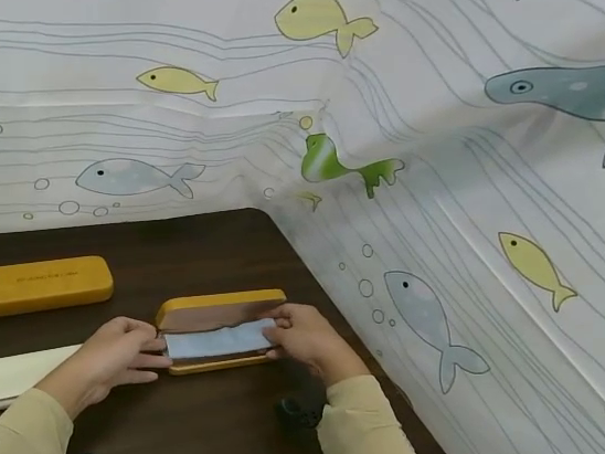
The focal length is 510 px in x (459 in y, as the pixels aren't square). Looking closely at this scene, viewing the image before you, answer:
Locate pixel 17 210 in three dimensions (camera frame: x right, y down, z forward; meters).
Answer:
(-0.358, -0.029, 0.603)

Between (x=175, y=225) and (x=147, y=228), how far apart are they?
0.168 feet

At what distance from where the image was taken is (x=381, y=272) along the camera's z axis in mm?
698

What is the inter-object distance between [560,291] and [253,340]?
316mm

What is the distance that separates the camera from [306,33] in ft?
2.077

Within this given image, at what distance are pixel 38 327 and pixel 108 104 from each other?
308 millimetres

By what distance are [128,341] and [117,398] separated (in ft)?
0.381

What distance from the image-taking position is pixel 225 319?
64.9cm

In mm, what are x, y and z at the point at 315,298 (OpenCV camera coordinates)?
(20, 116, 774)

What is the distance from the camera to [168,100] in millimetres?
595

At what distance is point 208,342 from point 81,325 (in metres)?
0.166

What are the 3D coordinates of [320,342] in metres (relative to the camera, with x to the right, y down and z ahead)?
(0.020, 0.138, 0.561)

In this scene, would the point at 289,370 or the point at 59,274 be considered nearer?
the point at 59,274

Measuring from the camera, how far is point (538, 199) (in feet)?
1.753

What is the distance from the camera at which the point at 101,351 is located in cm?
44.9

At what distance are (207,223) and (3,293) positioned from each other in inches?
15.07

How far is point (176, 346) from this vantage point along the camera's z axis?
0.585m

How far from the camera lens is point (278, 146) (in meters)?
0.753

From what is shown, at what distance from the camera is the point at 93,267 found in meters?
0.617
